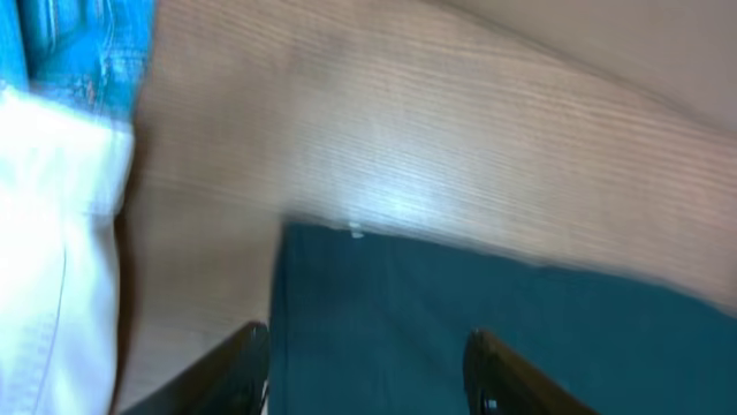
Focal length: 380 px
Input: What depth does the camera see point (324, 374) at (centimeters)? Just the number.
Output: 24.3
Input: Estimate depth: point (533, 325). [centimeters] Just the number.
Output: 27.3
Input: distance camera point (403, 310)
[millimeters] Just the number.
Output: 255
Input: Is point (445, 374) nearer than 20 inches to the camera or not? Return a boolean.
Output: true
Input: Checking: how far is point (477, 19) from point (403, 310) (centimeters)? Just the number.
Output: 20.9
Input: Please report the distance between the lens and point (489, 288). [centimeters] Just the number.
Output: 26.8
